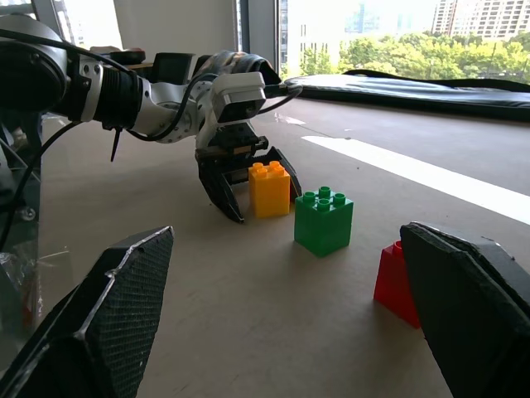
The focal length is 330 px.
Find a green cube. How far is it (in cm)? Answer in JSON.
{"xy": [325, 211], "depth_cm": 22.8}
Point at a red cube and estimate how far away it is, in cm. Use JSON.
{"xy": [392, 289], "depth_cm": 18.8}
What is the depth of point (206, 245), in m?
0.260
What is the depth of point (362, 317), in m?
0.193
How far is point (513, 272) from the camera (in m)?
0.064
